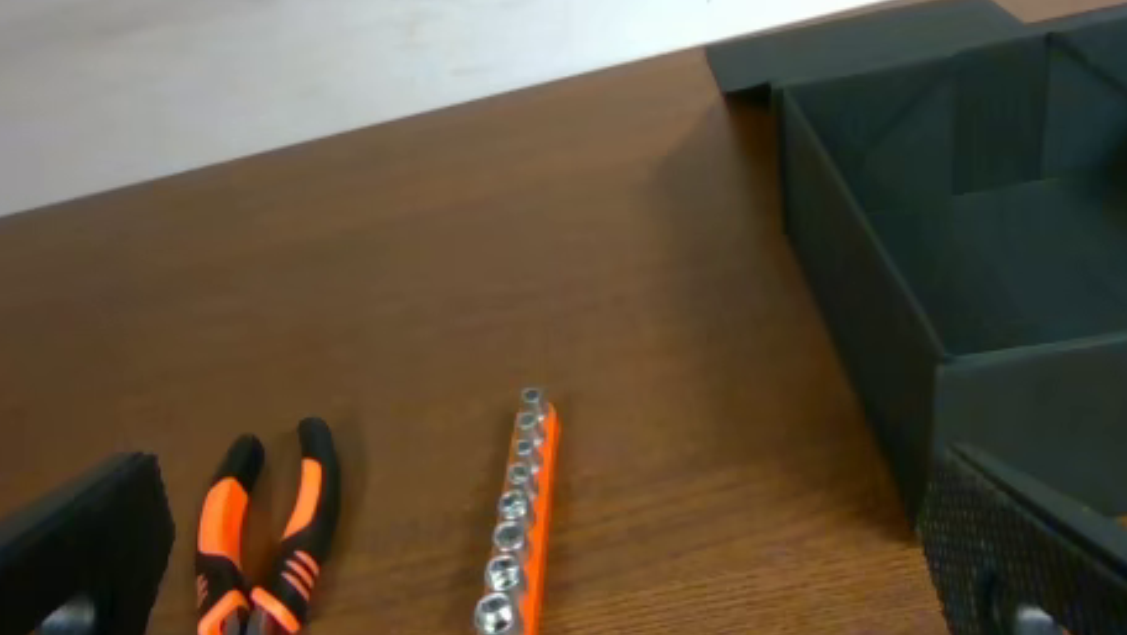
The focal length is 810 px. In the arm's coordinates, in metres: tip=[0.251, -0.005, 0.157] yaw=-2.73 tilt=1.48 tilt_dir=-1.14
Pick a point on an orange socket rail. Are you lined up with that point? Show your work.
Orange socket rail: pixel (517, 527)
Spot straight below the gripper: below the image
Error right in the image ≈ -0.044 m
Error up in the image ≈ 0.110 m
Image right, in the arm's axes = (cos(yaw), sin(yaw)) = (cos(-2.73), sin(-2.73)) = (-0.916, -0.400)
Image up, in the arm's axes = (-sin(yaw), cos(yaw)) = (0.400, -0.916)
Move = error right · image right + error up · image up = -0.044 · (-0.916, -0.400) + 0.110 · (0.400, -0.916) = (0.084, -0.083) m
Goal = tip + move = (0.251, -0.005) + (0.084, -0.083) = (0.335, -0.088) m
Distance to move = √(0.084² + (-0.083)²) = 0.118 m
Lined up (within 0.02 m)? 0.118 ≥ 0.02, so no
